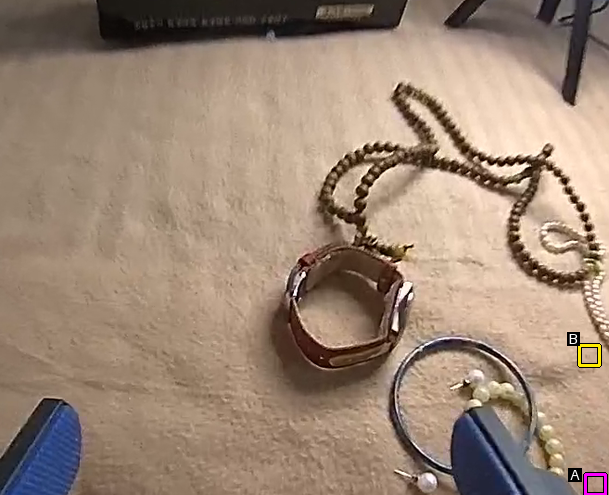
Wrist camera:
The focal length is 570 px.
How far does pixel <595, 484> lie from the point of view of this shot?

23.7 cm

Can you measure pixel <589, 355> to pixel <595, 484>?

7.1 cm

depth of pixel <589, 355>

27.9 cm

